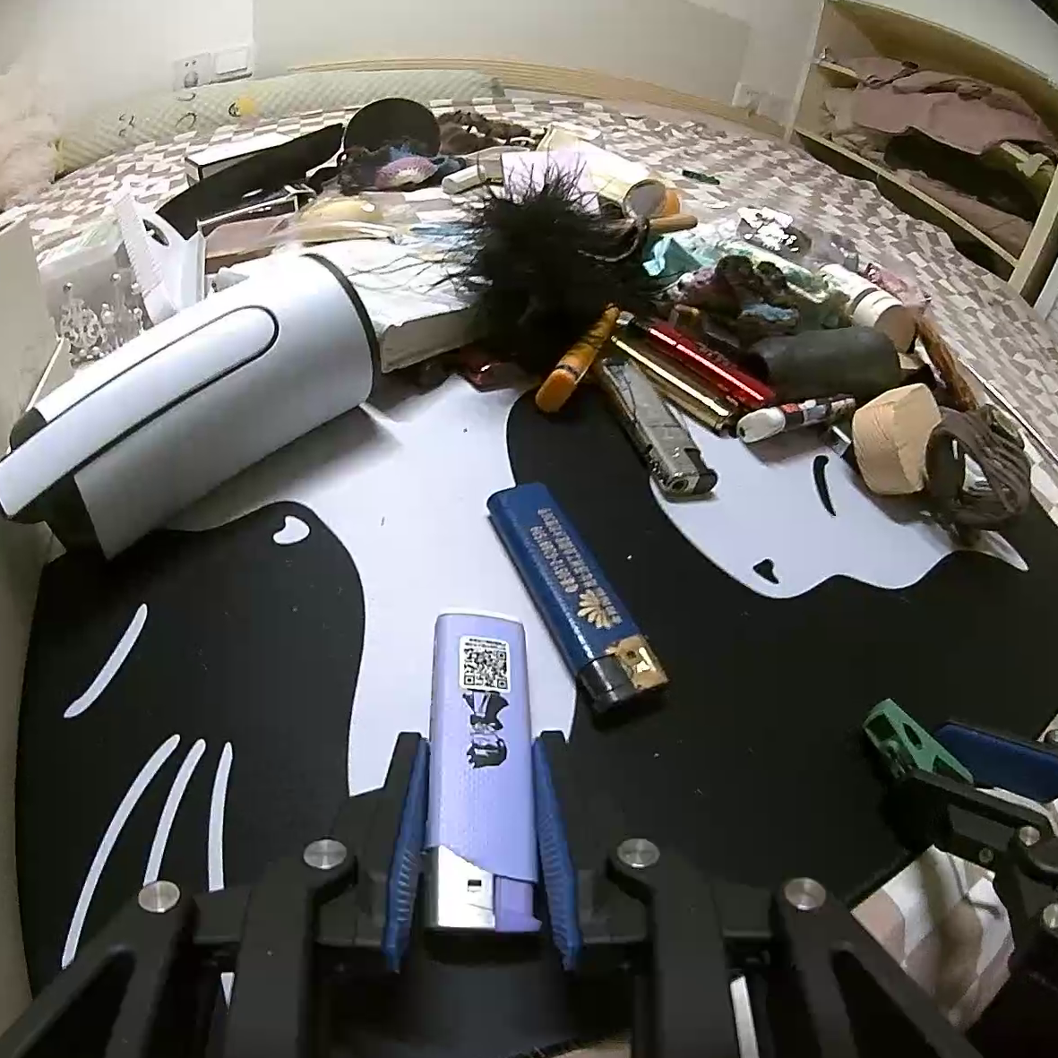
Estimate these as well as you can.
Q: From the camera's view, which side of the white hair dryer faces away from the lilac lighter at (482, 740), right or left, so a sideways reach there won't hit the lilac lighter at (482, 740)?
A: left
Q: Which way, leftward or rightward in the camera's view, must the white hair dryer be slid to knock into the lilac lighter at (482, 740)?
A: rightward
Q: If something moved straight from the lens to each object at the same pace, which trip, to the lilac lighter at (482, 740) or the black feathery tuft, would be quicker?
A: the lilac lighter
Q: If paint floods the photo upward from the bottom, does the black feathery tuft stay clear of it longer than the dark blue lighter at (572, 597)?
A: yes
